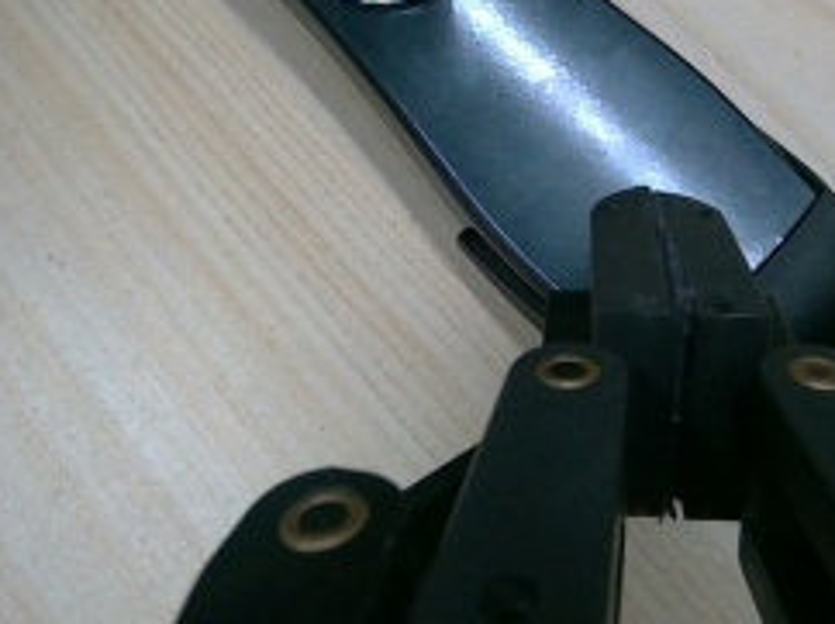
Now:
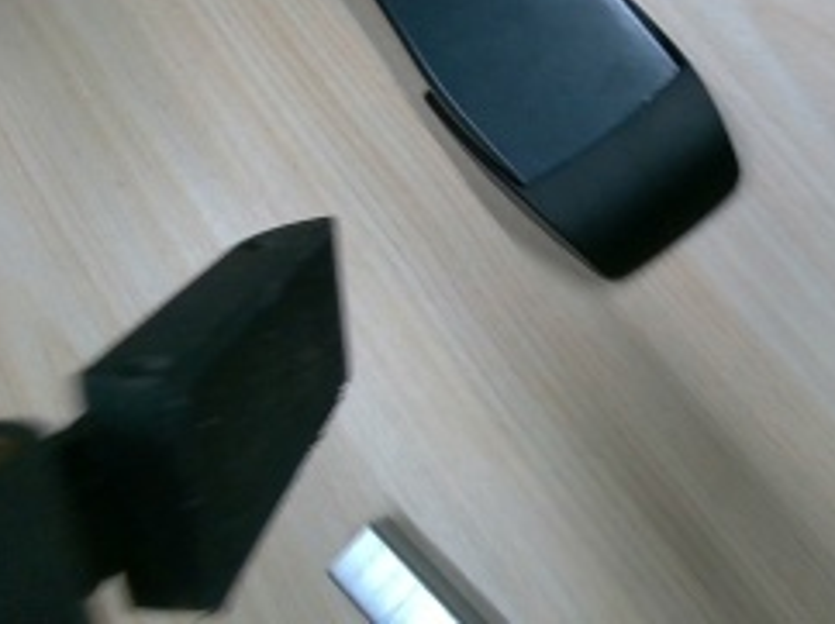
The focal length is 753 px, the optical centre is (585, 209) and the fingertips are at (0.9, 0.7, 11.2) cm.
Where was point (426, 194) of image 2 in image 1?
[471, 375]
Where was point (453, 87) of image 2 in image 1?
[510, 224]
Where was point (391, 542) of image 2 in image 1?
out of view
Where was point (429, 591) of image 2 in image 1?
out of view
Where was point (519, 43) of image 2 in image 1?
[595, 162]
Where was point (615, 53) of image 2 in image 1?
[729, 175]
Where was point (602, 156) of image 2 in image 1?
[733, 315]
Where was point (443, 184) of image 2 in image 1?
[493, 358]
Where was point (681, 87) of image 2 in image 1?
[821, 218]
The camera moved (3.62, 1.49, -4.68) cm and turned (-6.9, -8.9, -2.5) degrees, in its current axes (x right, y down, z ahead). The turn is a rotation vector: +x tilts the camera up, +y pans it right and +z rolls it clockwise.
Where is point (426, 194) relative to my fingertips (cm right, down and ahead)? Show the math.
In image 1: (471, 375)
Lens distortion: small
Corrected for the turn = (471, 375) rotated by (6.9, 8.9, 2.5) degrees = (585, 278)
Shift in x = 585 - 426 = 159 px
Pixels from centre = 585 - 585 = 0 px
Depth = (focal length * move right - pixels from centre * move ahead) / shift = (753 * 3.62 - 0 * (-4.68)) / 159 = (2725.86 - 0) / 159 = 2725.86 / 159 = 17.1 cm
Right of the camera = (x - centre x) * depth / focal length = (426 - 585) * 17.1 / 753 = -3.6 cm
Down from the camera = (y - centre y) * depth / focal length = (194 - 209) * 17.1 / 753 = -0.3 cm
From the fingertips = (right, down, depth) - fingertips = (-3.6, -0.3, 17.1) - (0.9, 0.7, 11.2) = (-4.5, -1.0, 5.9) cm
Between the fingers? no
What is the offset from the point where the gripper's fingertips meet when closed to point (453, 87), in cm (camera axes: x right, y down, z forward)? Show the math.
In image 1: (510, 224)
Lens distortion: small
Corrected for the turn = (510, 224) rotated by (6.9, 8.9, 2.5) degrees = (629, 132)
Shift in x = 629 - 453 = 176 px
Pixels from centre = 629 - 585 = 44 px
Depth = (focal length * move right - pixels from centre * move ahead) / shift = (753 * 3.62 - 44 * (-4.68)) / 176 = (2725.86 - (-205.92)) / 176 = 2931.78 / 176 = 16.7 cm
Right of the camera = (x - centre x) * depth / focal length = (453 - 585) * 16.7 / 753 = -2.9 cm
Down from the camera = (y - centre y) * depth / focal length = (87 - 209) * 16.7 / 753 = -2.7 cm
From the fingertips = (right, down, depth) - fingertips = (-2.9, -2.7, 16.7) - (0.9, 0.7, 11.2) = (-3.8, -3.4, 5.5) cm
Between the fingers? no
